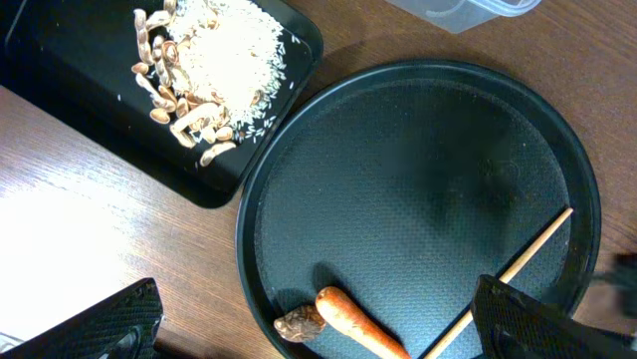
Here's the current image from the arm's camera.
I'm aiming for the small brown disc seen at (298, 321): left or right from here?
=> Left.
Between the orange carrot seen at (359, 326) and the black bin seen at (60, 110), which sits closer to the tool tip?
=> The orange carrot.
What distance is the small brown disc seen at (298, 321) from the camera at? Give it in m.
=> ~0.34 metres.
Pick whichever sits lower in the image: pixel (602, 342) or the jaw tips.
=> Pixel (602, 342).
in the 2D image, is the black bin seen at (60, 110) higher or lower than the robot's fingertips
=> Higher.
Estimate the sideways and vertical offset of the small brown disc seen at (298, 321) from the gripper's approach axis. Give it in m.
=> 0.02 metres to the left, 0.21 metres down.
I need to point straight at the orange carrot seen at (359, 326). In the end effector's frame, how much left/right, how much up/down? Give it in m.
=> 0.04 metres to the right, 0.21 metres down.
